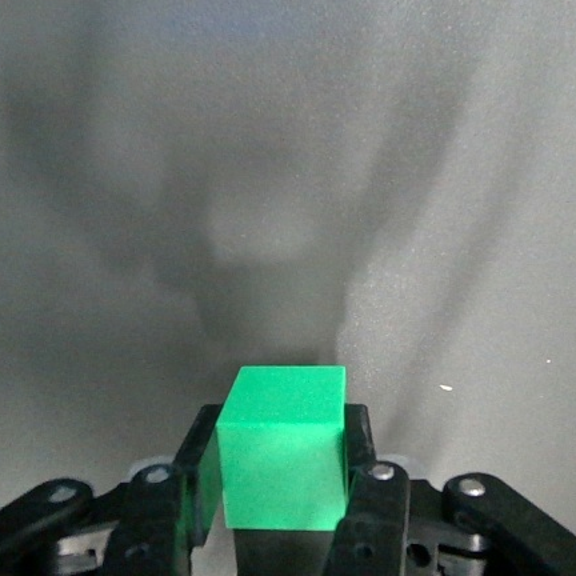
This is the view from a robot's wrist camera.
From the image, the width of the green cube is estimated at 0.034 m.
